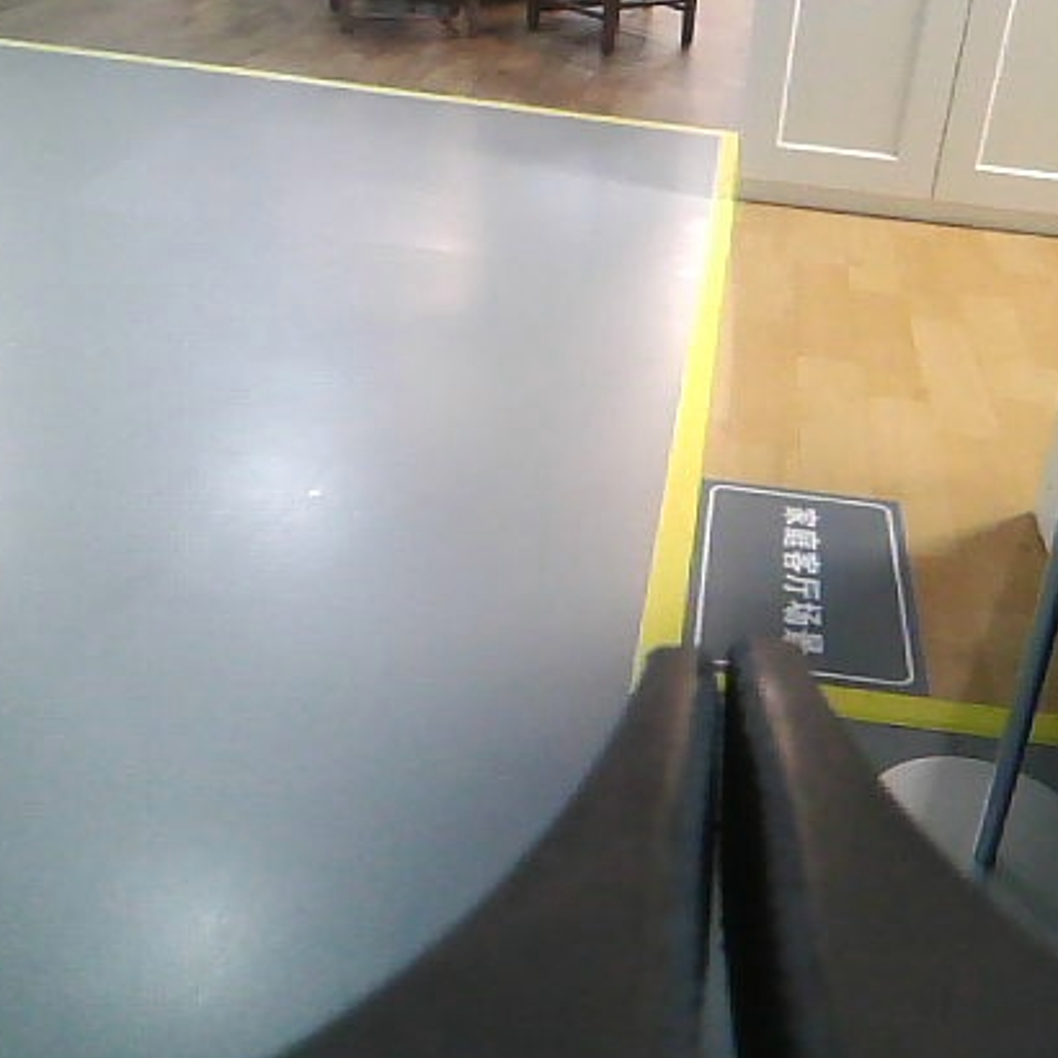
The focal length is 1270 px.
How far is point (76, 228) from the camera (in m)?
2.597
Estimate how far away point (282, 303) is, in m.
2.377
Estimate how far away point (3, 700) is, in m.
1.402
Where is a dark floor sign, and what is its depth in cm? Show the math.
Location: (793, 566)
Edge pixels: (695, 573), (911, 598)
Size in the image = sqrt((911 - 695)^2 + (598 - 573)^2) = 217 px
Real size: about 29.2 cm
Distance from the camera = focal length * real size / size in the image = 1270 * 29.2 / 217 = 170.9 cm
